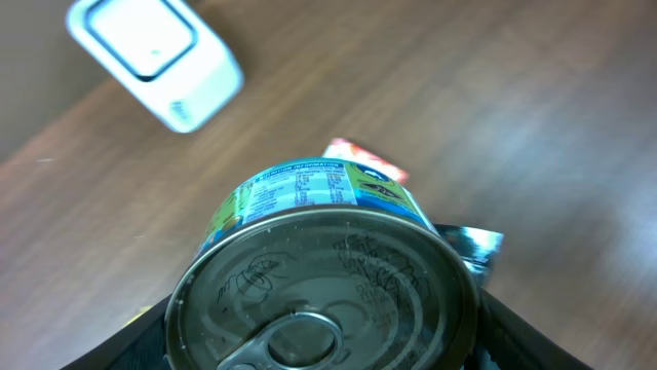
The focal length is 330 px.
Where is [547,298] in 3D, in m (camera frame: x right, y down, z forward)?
(0.196, 0.101, 0.295)

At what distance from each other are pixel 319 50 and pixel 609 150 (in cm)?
31.7

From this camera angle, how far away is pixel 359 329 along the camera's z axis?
3.14 inches

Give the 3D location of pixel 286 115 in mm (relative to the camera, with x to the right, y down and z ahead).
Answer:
(-45, -74, 352)

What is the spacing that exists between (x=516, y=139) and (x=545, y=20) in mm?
156

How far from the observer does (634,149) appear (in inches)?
12.96

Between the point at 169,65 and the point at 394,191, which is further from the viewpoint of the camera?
the point at 169,65

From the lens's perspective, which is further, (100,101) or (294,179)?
(100,101)

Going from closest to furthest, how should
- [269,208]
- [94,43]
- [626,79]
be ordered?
[269,208], [94,43], [626,79]

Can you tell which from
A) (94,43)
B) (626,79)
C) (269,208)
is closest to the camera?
(269,208)

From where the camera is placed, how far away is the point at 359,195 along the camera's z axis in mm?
74

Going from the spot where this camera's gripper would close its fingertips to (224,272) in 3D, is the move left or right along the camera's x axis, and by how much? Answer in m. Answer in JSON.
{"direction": "left", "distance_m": 0.022}

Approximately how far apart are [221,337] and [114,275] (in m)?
0.300

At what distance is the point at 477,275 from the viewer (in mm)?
288

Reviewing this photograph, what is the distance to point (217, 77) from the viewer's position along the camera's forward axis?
1.059ft

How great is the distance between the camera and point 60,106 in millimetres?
367

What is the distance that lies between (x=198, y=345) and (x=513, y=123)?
1.175ft

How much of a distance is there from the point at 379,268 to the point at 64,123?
0.421m

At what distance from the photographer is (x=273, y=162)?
33.9 centimetres

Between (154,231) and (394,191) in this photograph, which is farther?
(154,231)

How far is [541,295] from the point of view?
296mm

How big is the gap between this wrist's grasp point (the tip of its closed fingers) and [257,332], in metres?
0.024

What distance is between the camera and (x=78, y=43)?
13.40 inches

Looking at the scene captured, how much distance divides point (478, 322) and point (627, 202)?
34.5 cm

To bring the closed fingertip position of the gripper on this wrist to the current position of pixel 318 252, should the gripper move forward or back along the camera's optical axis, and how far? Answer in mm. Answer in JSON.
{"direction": "back", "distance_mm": 23}

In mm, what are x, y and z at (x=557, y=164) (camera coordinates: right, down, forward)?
(227, -21, 327)

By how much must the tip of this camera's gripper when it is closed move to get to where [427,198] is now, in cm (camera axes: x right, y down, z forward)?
(9.7, -2.1, 22.8)
